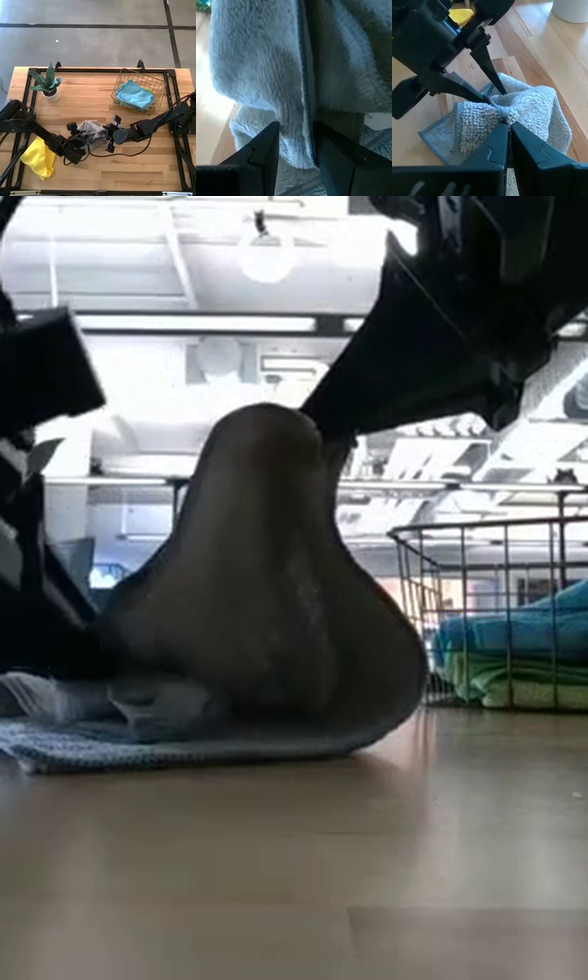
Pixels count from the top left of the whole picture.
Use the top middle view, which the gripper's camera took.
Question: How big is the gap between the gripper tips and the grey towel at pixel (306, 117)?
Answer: Looks like 1.7 cm.

